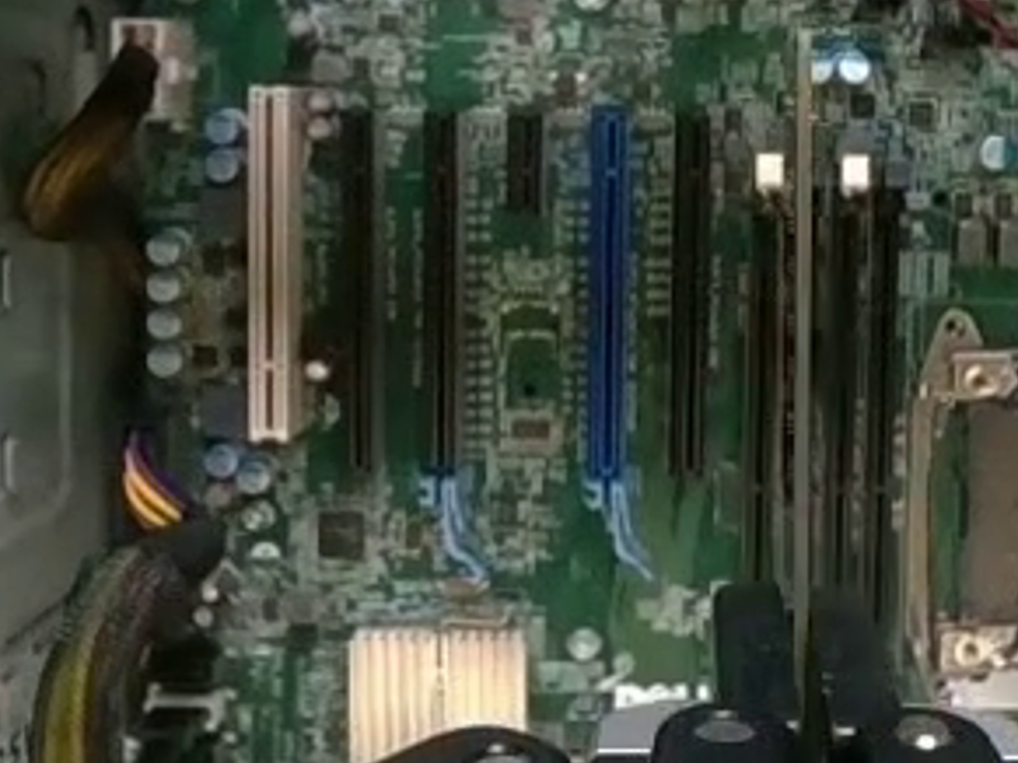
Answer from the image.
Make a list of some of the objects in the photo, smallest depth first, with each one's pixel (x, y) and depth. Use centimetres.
1. black yellow cable bundle: [68, 194], 27.8 cm
2. black yellow cable bundle: [152, 502], 31.3 cm
3. white PCI slot: [278, 117], 33.1 cm
4. blue PCIe slot: [610, 134], 33.8 cm
5. black RAM slot: [442, 134], 33.9 cm
6. black RAM slot: [526, 131], 34.0 cm
7. black RAM slot: [358, 246], 34.3 cm
8. black RAM slot: [694, 138], 34.3 cm
9. black RAM slot: [886, 218], 34.3 cm
10. black RAM slot: [767, 260], 34.7 cm
11. black RAM slot: [841, 516], 35.1 cm

